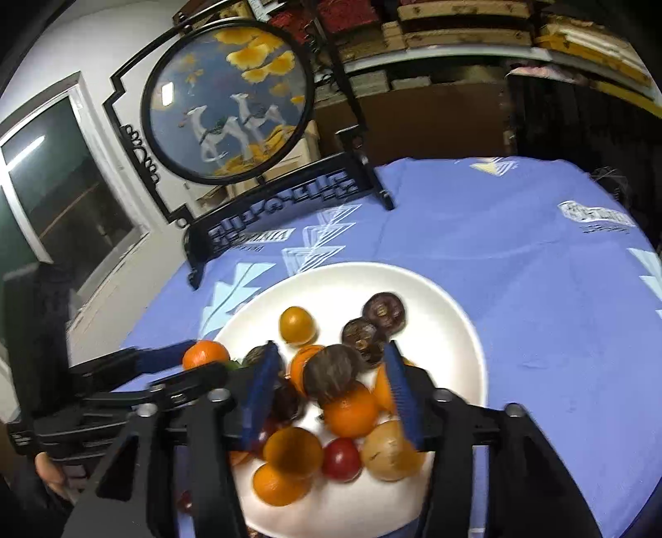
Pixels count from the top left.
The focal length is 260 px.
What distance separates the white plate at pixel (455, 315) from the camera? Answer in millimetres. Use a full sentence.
From the lens, the white plate at pixel (455, 315) is about 182 millimetres away.
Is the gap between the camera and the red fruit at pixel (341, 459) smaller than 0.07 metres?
no
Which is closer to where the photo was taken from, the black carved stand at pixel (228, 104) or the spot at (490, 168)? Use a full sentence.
Looking at the black carved stand at pixel (228, 104) and the spot at (490, 168), what sits nearer the lens is the black carved stand at pixel (228, 104).
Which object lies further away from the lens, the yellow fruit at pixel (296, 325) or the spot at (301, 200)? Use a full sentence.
In terms of distance to the camera, between the yellow fruit at pixel (296, 325) and the spot at (301, 200) the larger belongs to the spot at (301, 200).
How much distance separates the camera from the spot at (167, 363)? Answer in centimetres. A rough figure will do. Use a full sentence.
The z-distance from the camera to the spot at (167, 363) is 17 centimetres.
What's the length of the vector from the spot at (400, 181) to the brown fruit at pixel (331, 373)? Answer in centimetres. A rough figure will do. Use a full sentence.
The estimated distance from the brown fruit at pixel (331, 373) to the spot at (400, 181) is 42 centimetres.
